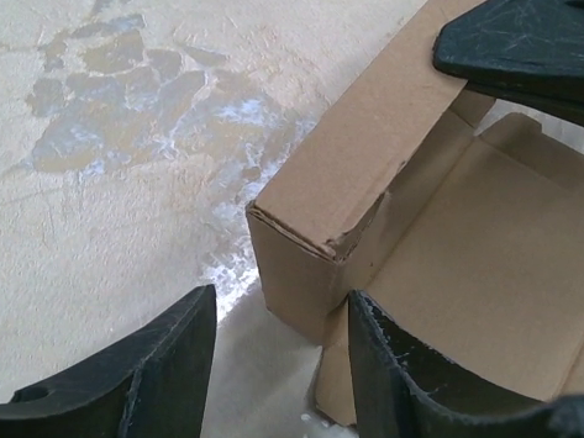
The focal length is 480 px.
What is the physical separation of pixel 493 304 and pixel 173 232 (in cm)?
13.2

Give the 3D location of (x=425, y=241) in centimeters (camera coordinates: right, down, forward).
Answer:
(5.7, 1.0, 20.4)

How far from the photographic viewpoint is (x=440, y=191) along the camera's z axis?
0.703 feet

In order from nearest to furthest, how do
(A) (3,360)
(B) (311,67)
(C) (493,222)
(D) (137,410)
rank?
(D) (137,410) → (A) (3,360) → (C) (493,222) → (B) (311,67)

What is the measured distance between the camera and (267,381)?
0.173m

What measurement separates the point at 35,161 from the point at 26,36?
0.063m

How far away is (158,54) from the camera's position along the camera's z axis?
22.2 cm

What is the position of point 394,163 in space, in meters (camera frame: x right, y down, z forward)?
(0.026, -0.014, 0.123)

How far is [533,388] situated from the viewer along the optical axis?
0.180 metres

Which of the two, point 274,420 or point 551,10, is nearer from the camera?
point 551,10

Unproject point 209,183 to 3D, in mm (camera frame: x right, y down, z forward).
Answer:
(-34, -15, 201)

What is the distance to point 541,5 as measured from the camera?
0.127 metres

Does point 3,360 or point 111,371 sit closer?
point 111,371

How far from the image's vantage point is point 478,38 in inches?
5.16

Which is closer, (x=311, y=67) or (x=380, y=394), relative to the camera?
(x=380, y=394)

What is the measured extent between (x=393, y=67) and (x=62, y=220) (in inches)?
5.17

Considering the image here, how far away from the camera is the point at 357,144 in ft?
0.415

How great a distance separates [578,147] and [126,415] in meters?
0.262

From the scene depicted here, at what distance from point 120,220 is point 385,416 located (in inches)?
5.33

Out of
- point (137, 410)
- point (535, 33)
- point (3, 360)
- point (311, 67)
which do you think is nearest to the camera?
point (137, 410)

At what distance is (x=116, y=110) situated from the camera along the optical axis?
0.206 meters

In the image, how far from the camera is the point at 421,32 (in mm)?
140

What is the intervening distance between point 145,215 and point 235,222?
1.38 inches
